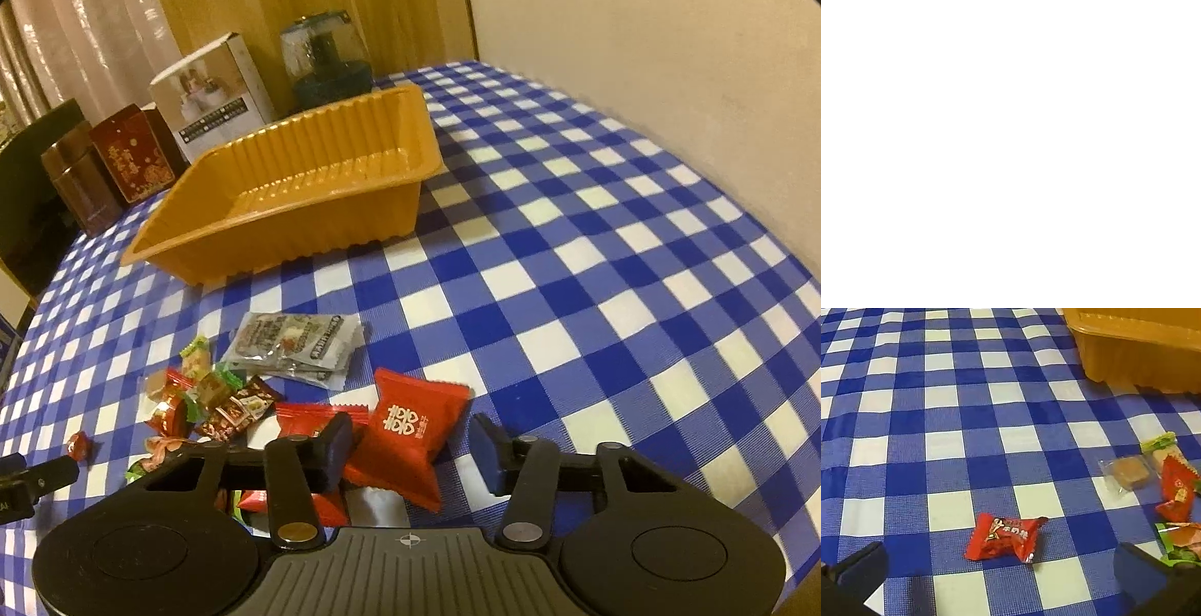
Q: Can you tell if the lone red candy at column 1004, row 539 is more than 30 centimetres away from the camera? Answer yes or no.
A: no
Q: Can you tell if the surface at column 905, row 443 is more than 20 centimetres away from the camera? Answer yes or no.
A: yes
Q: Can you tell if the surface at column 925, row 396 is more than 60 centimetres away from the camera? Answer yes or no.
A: no
